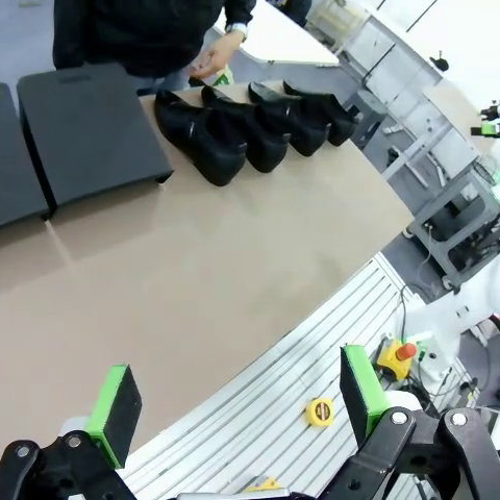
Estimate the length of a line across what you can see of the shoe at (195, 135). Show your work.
Actual span ≈ 11.2 cm
Edges: (181, 149), (220, 111)
Span in pixels = √((220 - 181)² + (149 - 111)²) = 54 px
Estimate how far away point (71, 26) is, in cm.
68.1
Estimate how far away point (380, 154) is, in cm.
311.9
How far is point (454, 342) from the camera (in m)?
0.877
